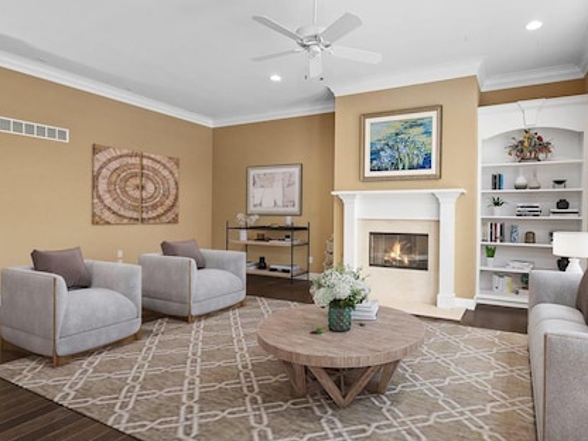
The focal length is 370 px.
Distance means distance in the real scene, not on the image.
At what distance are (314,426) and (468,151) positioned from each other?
376 cm

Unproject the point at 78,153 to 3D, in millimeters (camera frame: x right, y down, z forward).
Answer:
(-3035, -977, 6016)

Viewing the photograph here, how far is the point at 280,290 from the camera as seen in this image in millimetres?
5945

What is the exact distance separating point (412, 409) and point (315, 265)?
14.9 ft

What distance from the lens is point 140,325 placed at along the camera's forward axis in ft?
12.7

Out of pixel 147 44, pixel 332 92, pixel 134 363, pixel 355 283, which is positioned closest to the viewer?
pixel 355 283

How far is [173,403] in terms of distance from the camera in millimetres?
2537

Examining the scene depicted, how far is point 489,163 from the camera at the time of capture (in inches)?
191

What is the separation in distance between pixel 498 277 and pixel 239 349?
3529mm

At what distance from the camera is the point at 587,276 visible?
2625mm

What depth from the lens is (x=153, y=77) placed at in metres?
5.69

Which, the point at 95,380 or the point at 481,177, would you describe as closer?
the point at 95,380

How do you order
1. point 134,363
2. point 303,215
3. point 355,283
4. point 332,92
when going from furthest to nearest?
1. point 303,215
2. point 332,92
3. point 134,363
4. point 355,283

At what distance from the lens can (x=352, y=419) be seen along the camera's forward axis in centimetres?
219

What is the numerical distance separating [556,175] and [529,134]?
2.20ft

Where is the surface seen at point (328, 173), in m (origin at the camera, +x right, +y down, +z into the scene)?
(0.66, -0.84, 6.57)

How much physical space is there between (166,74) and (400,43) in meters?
3.29

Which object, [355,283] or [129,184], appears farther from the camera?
[129,184]

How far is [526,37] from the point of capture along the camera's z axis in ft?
11.9

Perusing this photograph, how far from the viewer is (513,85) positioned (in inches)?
185

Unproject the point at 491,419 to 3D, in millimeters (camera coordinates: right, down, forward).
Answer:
(1180, 1187, 2067)

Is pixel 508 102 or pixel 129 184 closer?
pixel 508 102

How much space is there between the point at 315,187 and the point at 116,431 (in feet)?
16.3
